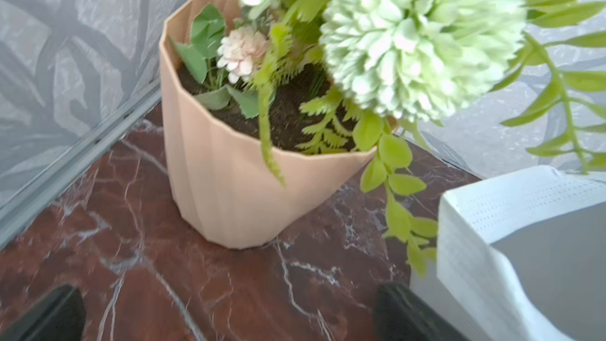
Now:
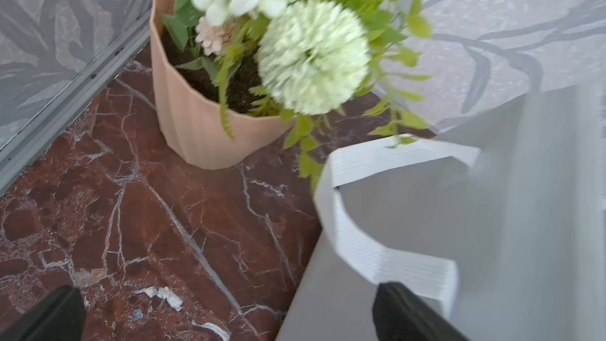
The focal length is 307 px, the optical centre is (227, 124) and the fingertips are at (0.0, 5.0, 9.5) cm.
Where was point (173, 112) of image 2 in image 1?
[190, 163]
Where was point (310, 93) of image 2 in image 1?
[431, 71]
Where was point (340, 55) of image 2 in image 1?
out of view
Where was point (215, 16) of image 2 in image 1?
out of view
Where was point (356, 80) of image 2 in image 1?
[511, 41]
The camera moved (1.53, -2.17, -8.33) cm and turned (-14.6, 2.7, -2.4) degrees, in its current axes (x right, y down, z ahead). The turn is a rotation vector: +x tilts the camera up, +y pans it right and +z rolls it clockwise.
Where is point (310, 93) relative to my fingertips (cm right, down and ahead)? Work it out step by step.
In image 1: (431, 71)
Lens distortion: small
Corrected for the turn = (431, 71) rotated by (14.6, -2.7, 2.4) degrees = (429, -3)
Shift in x = 429 - 310 = 119 px
Pixels from centre = 429 - 227 = 202 px
Depth = (focal length * move right - pixels from centre * move ahead) / shift = (307 * 1.53 - 202 * (-8.33)) / 119 = (469.71 - (-1682.66)) / 119 = 2152.37 / 119 = 18.1 cm
Right of the camera = (x - centre x) * depth / focal length = (310 - 227) * 18.1 / 307 = 4.9 cm
Down from the camera = (y - centre y) * depth / focal length = (93 - 124) * 18.1 / 307 = -1.8 cm
Offset = (right, down, depth) - fingertips = (4.9, -1.8, 18.1) - (0.0, 5.0, 9.5) = (4.9, -6.8, 8.6) cm
Is that point where the fingertips would close? no
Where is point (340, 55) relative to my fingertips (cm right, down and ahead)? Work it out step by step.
In image 1: out of view, so can't triangulate
Depth ≈ 16.8 cm
Right of the camera ≈ 6.2 cm
Down from the camera ≈ -3.6 cm
Offset = (right, down, depth) - fingertips = (6.2, -3.6, 16.8) - (0.0, 5.0, 9.5) = (6.2, -8.6, 7.3) cm
Is that point where the fingertips would close? no
